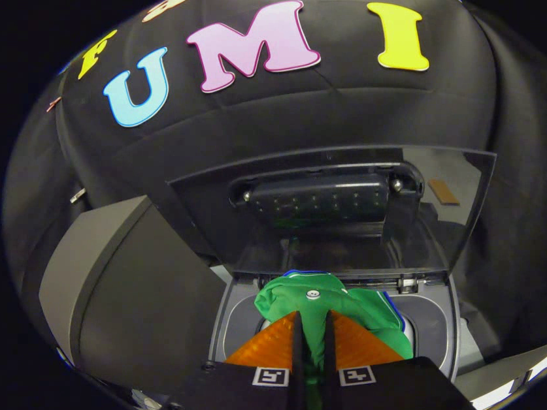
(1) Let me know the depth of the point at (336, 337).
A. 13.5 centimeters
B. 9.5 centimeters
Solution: B
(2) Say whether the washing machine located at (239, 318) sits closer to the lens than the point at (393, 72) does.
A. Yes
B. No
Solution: A
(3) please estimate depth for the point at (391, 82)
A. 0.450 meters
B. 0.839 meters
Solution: A
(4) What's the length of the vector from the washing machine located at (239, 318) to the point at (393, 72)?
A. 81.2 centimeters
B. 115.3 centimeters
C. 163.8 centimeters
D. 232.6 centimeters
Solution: A
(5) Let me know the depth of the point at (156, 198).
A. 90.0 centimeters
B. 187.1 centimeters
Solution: A
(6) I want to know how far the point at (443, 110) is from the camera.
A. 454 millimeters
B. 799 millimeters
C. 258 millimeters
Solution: A
